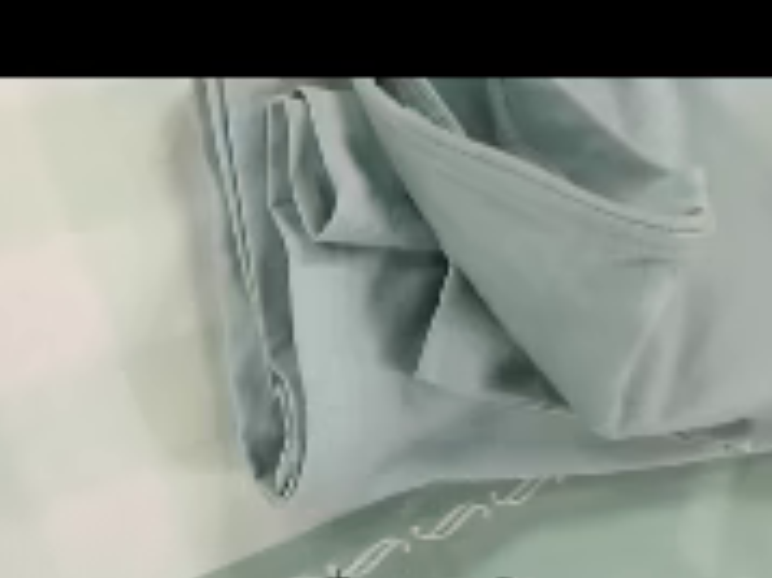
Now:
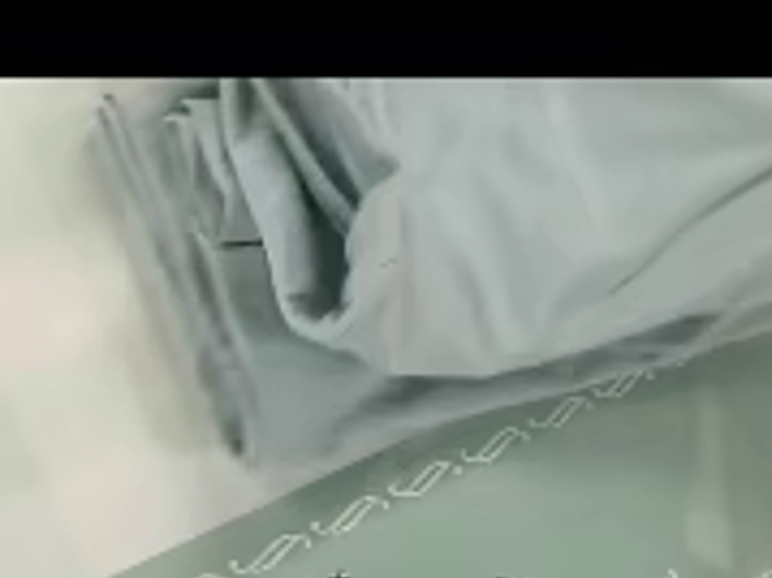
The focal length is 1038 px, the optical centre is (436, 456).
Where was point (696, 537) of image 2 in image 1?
out of view
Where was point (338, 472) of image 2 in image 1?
[360, 510]
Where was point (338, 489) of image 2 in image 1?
[359, 529]
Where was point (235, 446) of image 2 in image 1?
[251, 477]
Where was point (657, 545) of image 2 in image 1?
out of view
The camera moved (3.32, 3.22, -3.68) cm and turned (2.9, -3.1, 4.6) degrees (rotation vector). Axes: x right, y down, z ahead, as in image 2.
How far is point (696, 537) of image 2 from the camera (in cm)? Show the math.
Same point in image 1: out of view, so can't triangulate
Depth by eye ≈ 46.6 cm
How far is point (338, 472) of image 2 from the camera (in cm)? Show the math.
Same point in image 1: (360, 510)
Lens distortion: small
Corrected for the turn = (360, 510) rotated by (-2.9, 3.1, -4.6) degrees = (423, 566)
Parallax in y = 566 - 472 = 94 px
Pixels from centre = 566 - 456 = 110 px
Depth = (focal length · move down - pixels from centre · move ahead) / parallax = (1038 · 3.22 - 110 · (-3.68)) / 94 = (3342.36 - (-404.8)) / 94 = 3747.16 / 94 = 39.9 cm
